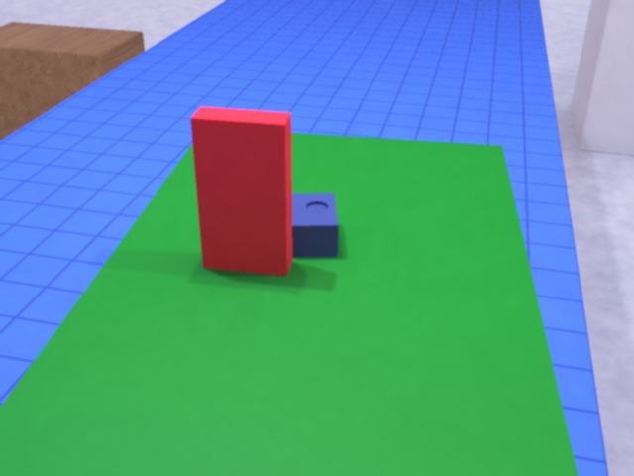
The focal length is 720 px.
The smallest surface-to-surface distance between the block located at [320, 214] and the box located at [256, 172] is 0.006 m.
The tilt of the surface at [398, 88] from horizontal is 0 degrees.
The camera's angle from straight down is 60 degrees.
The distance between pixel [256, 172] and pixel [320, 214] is 0.101 m.
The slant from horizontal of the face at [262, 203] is 90 degrees.
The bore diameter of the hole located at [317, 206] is 0.022 m.
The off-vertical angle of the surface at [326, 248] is 0 degrees.
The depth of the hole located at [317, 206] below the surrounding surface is 0.003 m.
